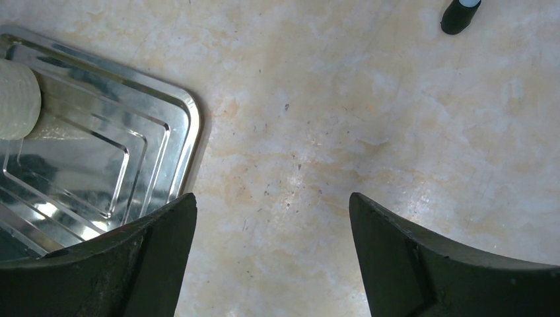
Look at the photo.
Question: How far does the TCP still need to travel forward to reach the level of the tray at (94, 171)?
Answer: Around 5.1 inches

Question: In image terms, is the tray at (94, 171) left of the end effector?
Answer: Yep

